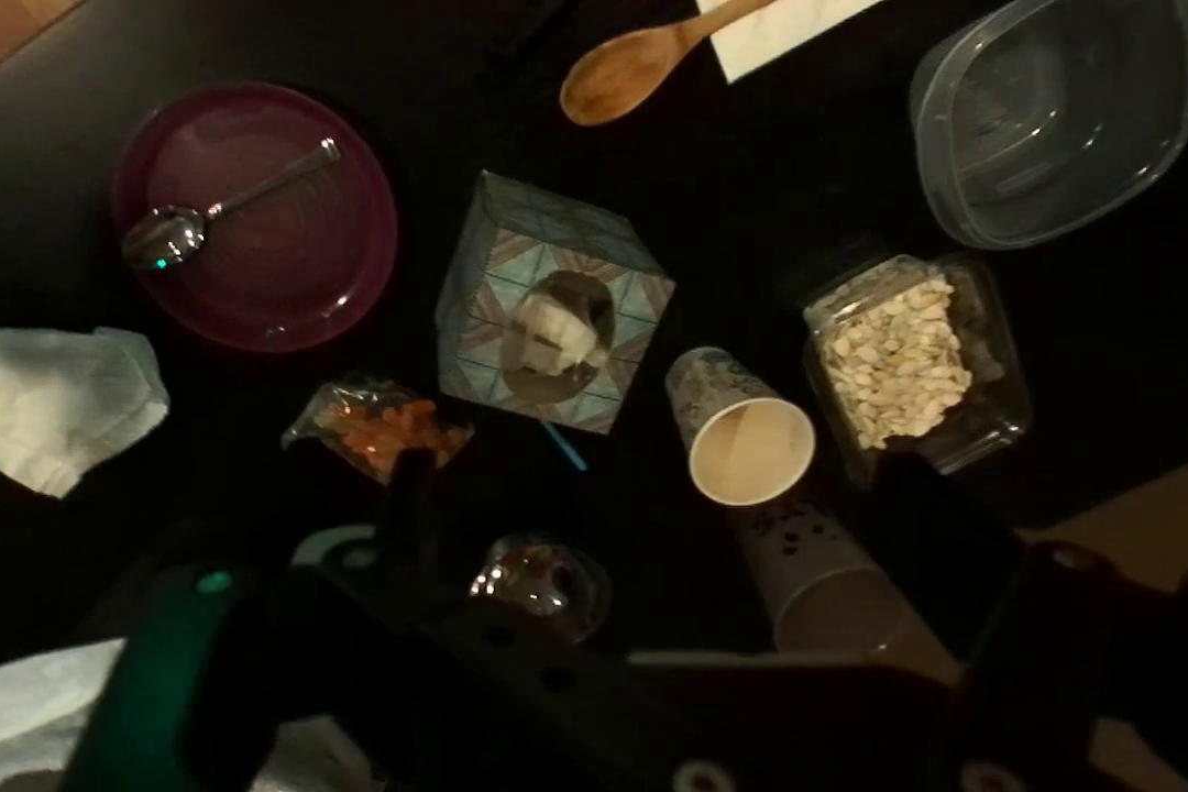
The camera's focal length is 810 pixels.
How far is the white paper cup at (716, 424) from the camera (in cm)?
59.7
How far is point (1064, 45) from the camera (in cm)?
55.8
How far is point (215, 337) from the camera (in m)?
0.581
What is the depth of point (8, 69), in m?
0.506
